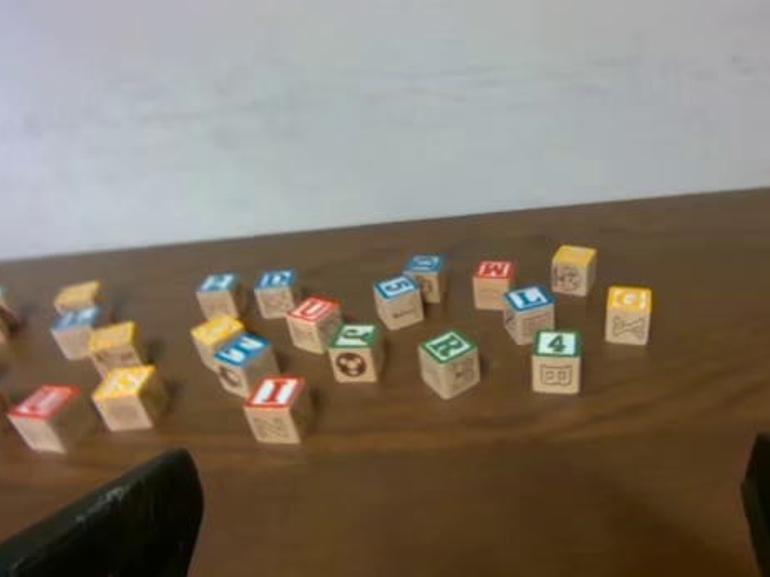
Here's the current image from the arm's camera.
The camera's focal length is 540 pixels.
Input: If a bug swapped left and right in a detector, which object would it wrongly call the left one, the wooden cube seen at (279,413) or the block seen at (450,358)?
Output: the block
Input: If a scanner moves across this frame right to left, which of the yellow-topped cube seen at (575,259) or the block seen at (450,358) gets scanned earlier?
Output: the yellow-topped cube
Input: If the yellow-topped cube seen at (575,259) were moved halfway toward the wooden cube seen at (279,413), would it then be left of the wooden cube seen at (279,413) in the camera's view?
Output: no
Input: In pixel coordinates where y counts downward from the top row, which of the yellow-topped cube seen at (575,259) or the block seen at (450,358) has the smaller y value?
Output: the yellow-topped cube
